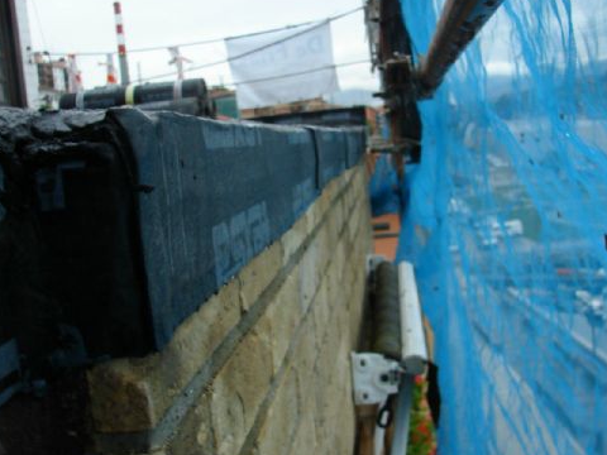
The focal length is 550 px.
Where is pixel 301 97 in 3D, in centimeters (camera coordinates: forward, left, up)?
(1056, 3, 251)

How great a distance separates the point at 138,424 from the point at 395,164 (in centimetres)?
576

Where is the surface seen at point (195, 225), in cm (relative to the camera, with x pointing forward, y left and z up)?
(65, 13, 0)

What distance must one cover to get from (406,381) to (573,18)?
198 cm

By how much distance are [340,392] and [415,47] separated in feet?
6.52

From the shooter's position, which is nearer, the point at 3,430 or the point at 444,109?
the point at 3,430

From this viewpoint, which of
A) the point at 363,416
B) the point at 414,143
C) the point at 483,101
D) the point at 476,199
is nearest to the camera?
the point at 483,101

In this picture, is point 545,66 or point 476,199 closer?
point 545,66

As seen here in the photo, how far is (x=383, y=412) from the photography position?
110 inches

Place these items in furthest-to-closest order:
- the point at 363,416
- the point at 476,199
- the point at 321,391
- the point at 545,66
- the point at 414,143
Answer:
1. the point at 414,143
2. the point at 363,416
3. the point at 476,199
4. the point at 321,391
5. the point at 545,66

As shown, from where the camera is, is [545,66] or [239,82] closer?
[545,66]

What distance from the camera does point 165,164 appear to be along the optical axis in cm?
56

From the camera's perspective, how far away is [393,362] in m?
2.59

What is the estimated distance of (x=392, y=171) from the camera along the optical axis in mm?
6586

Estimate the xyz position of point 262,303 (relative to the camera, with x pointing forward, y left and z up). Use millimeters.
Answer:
(1021, 76, -142)

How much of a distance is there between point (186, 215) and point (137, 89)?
7.16ft

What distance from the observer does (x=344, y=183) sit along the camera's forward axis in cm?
297

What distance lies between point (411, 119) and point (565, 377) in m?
4.00

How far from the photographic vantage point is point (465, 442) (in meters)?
2.43

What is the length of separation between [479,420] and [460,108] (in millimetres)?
1388

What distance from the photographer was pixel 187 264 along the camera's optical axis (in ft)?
2.05

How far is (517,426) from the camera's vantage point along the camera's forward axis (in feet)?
6.03

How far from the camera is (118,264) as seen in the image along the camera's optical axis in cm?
51
